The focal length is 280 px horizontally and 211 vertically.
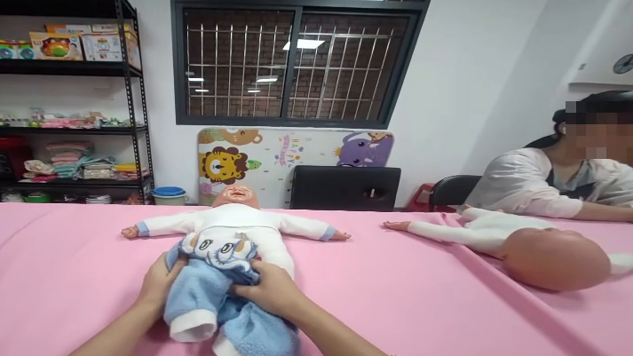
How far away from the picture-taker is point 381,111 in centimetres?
274.7

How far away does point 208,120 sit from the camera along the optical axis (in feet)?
7.15

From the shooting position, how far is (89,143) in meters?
1.92

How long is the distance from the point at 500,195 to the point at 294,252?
36.75 inches

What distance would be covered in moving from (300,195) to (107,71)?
1.81 m

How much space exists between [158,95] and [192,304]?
2227 mm

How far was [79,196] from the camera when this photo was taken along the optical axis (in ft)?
6.12

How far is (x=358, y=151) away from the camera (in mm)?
2716

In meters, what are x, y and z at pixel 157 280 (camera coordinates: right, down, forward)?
(-0.190, 0.167, 0.294)

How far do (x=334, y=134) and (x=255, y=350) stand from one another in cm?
244.5

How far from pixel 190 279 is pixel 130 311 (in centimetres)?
8.0

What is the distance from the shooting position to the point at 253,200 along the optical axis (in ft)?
2.10

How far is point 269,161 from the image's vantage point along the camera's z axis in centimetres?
236.6

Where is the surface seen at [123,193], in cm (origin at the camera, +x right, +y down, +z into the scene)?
(-145.3, 12.3, 188.5)

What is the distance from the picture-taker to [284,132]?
2353 mm

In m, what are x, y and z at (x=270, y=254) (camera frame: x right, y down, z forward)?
(-0.069, 0.165, 0.450)

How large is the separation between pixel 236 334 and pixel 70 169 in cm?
240.1

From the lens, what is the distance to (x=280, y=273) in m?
0.32
